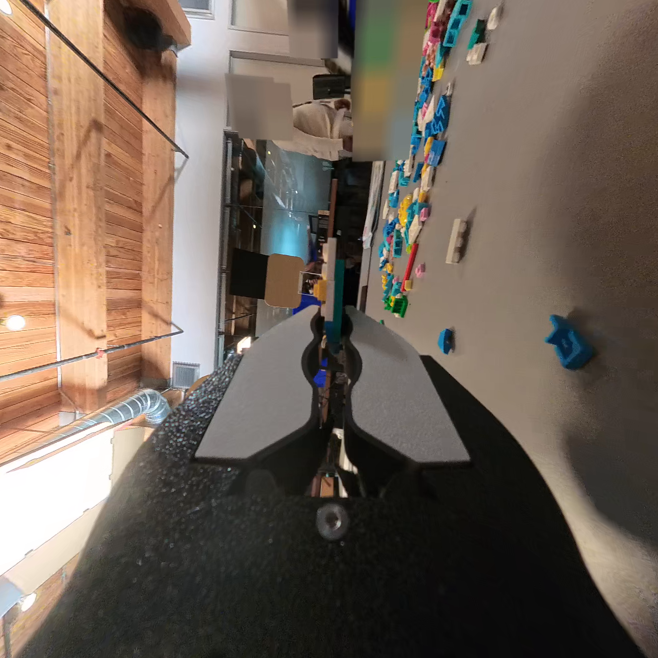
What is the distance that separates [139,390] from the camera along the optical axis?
3023 mm

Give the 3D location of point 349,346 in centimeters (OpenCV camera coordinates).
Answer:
(0.7, 0.7, 10.0)

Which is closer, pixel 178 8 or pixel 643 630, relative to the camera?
pixel 643 630

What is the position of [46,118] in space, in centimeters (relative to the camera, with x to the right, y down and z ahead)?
(-252.7, -188.3, 247.2)

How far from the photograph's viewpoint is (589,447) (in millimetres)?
74

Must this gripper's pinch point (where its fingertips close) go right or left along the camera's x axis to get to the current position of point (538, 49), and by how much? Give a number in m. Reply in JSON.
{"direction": "right", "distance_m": 0.083}

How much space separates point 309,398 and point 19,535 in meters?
0.852

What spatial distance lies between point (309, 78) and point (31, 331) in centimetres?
435.2

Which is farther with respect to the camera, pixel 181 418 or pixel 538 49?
pixel 538 49

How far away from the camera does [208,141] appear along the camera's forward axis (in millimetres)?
3770

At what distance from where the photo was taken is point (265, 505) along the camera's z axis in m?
0.051

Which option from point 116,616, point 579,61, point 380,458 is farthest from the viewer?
point 579,61

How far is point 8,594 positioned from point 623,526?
1032mm

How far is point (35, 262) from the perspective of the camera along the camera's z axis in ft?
8.164

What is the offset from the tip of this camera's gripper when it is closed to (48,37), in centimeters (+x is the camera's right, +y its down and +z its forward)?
(-245.2, -253.5, 226.9)

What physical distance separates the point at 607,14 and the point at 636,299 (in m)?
0.087

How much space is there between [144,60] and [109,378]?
4.071 m

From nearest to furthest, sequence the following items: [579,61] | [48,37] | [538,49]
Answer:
[579,61] < [538,49] < [48,37]

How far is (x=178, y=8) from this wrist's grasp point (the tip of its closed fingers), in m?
5.212

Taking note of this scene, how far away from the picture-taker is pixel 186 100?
3694 mm

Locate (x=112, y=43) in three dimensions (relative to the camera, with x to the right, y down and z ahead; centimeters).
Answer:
(-240.0, -316.4, 306.1)

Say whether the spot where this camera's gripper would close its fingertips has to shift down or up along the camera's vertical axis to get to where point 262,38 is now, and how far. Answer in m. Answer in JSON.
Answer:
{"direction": "up", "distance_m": 3.801}

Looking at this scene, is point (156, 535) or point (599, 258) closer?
point (156, 535)

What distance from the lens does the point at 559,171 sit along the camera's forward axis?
93 mm

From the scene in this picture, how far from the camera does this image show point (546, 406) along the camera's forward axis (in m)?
0.089

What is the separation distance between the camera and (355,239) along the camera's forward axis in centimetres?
275.7

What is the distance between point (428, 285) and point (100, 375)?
362.5 centimetres
